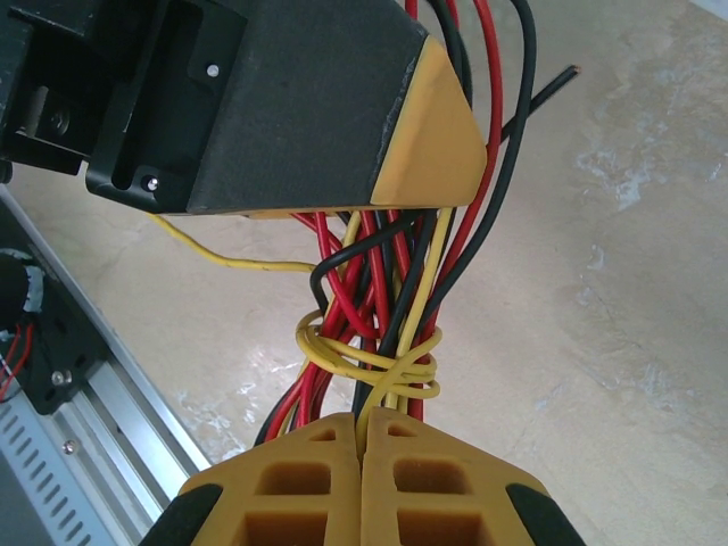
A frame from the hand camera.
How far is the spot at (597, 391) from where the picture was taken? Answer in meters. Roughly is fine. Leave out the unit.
0.24
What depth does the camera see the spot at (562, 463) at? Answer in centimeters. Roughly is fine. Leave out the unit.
24
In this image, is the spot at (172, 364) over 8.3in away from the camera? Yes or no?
Yes.
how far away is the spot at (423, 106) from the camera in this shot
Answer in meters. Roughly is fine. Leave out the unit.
0.09
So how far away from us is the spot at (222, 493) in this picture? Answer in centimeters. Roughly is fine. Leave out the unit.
6
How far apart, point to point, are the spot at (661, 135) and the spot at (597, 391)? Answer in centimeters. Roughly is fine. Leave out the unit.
15
